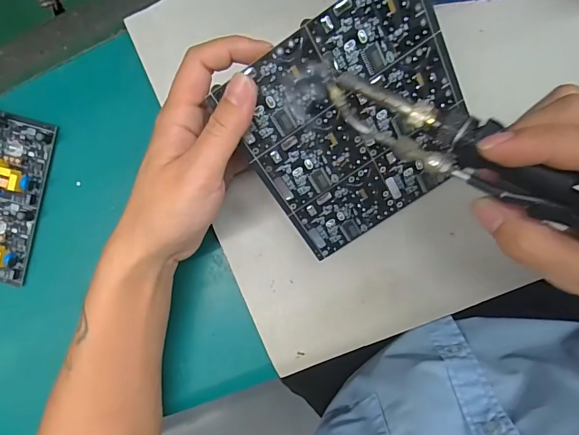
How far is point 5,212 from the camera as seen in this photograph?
0.327 m

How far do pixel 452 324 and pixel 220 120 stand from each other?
31.6 centimetres

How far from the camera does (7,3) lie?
34.9 centimetres

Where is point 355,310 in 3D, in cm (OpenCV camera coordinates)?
(5.1, 7.4, 31.3)

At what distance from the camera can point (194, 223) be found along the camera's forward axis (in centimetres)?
23.5

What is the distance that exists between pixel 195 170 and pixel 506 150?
15.2cm

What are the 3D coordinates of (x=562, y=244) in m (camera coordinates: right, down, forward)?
(0.126, 0.013, 0.190)

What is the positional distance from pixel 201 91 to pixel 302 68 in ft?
0.198

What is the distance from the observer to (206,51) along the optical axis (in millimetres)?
234

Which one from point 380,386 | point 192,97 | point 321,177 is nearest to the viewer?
point 192,97

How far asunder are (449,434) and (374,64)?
268 millimetres

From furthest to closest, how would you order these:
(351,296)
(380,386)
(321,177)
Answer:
(380,386) > (351,296) > (321,177)

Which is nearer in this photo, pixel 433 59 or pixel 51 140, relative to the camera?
pixel 433 59

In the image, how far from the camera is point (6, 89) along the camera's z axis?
0.338 metres

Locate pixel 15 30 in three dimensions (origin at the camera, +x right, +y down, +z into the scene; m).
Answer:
(-0.233, -0.157, 0.346)

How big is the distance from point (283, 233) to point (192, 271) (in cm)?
8.0

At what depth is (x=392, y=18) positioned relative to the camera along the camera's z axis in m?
0.241

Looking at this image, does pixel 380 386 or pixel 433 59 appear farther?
pixel 380 386

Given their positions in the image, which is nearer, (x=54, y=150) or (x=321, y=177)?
(x=321, y=177)

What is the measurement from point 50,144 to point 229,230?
6.41 inches

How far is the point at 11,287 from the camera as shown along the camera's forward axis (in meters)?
0.331

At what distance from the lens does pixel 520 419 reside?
29.3 centimetres

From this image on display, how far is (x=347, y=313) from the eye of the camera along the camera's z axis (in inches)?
12.35
